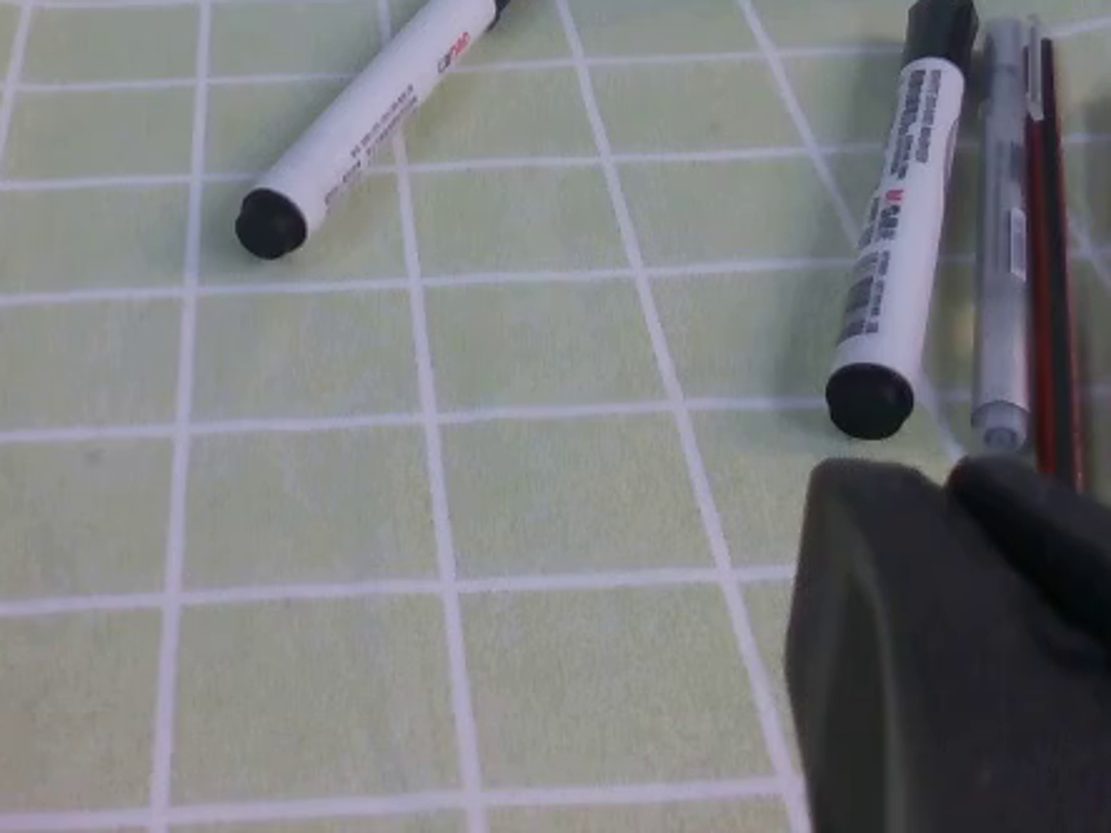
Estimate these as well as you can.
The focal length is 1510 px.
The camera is 22 cm above the table.
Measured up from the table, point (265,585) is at 0 cm.
